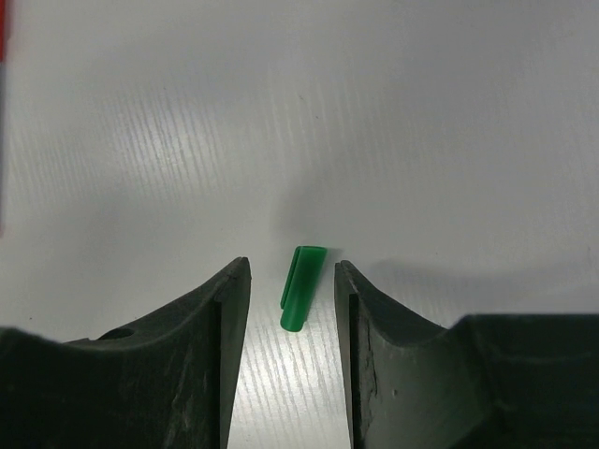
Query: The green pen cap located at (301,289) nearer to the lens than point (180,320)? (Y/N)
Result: N
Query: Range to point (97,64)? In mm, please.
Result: 187 millimetres
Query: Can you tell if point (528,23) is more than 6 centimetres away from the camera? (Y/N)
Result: Y
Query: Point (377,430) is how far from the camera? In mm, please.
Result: 74 millimetres
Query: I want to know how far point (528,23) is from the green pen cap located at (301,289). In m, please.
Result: 0.140 metres
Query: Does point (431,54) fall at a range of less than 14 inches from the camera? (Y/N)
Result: Y
